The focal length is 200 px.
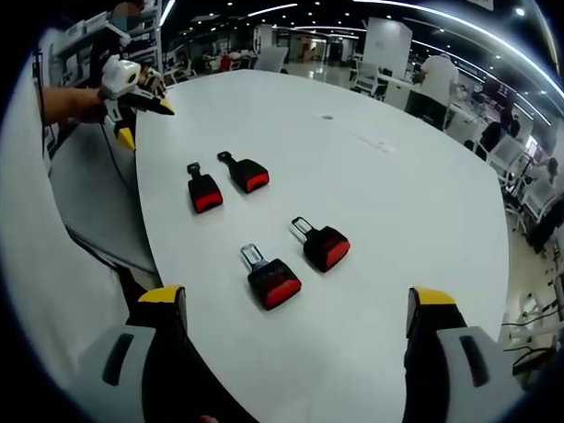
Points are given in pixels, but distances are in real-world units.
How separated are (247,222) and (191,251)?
100 millimetres

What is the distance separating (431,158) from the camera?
545 millimetres

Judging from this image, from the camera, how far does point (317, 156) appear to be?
45.6 centimetres

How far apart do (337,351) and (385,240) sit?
19.4 cm

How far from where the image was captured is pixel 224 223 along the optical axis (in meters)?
0.303

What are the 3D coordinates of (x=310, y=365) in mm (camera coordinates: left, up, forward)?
(-30, -170, 164)

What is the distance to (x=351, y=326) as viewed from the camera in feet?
0.643

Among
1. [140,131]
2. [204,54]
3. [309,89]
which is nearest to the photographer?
[140,131]

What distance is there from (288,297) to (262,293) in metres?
0.033

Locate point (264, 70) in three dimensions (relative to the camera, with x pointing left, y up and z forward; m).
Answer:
(0.169, 1.282, 1.433)

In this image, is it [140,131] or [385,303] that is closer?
[385,303]

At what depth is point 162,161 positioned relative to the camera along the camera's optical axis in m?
0.426

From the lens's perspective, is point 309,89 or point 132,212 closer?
point 132,212

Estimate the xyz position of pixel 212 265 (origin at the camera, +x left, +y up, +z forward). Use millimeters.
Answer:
(95, -74, 251)

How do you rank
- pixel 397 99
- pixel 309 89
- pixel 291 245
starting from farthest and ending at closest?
1. pixel 397 99
2. pixel 309 89
3. pixel 291 245

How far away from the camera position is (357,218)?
0.323 metres

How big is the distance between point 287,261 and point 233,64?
15.212ft

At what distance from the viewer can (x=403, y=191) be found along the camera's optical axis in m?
0.387

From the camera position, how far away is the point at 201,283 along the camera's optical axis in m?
0.230

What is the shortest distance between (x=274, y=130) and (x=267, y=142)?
0.257ft

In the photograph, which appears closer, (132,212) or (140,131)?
(132,212)

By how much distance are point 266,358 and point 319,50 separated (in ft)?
23.686

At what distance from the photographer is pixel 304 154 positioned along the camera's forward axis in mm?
459
